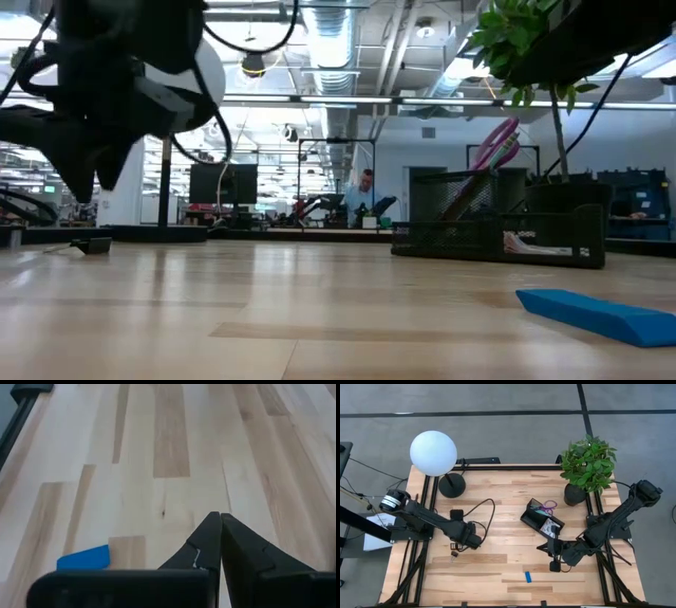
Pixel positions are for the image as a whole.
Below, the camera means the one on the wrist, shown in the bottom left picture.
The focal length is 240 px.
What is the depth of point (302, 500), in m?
0.286
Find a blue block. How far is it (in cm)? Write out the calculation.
Pixel: (83, 557)
Edge pixels: (57, 559), (110, 556)
Span in pixels = sqrt((110 - 57)^2 + (559 - 556)^2) = 53 px
Actual span ≈ 4.9 cm
Distance = focal length * actual span / span in pixels = 240 * 4.9 / 53 = 22.2 cm
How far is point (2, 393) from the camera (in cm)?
38.1
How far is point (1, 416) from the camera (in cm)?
34.8
